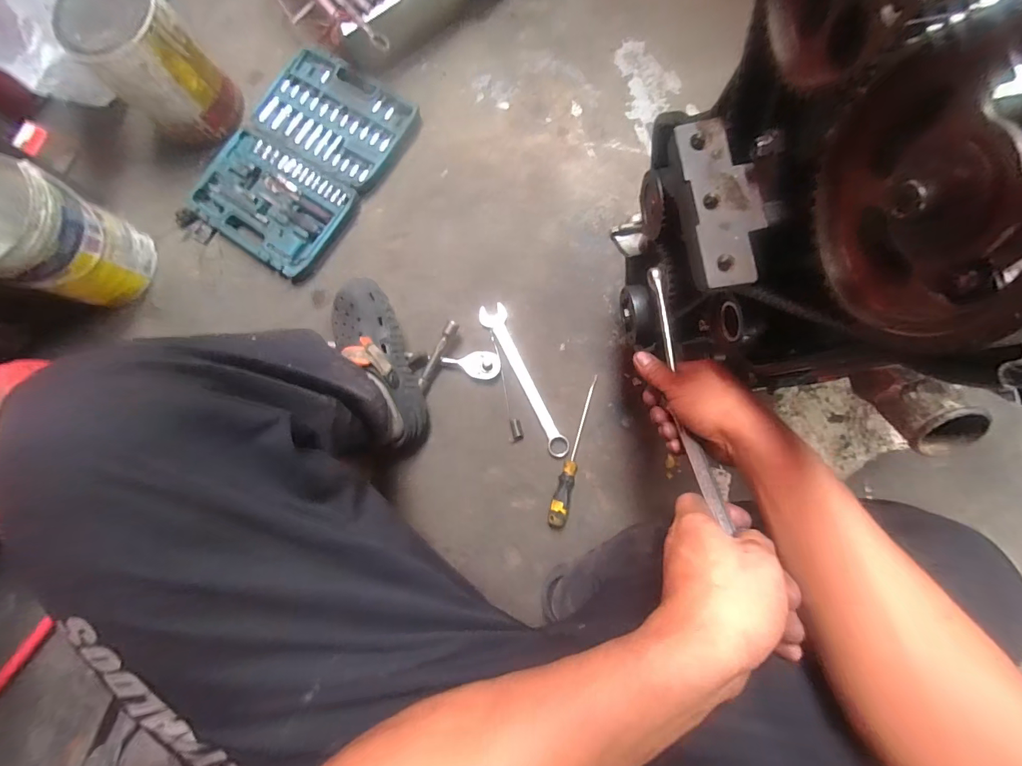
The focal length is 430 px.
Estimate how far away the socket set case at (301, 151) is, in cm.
79.6
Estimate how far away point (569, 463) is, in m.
0.686
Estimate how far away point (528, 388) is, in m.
0.726
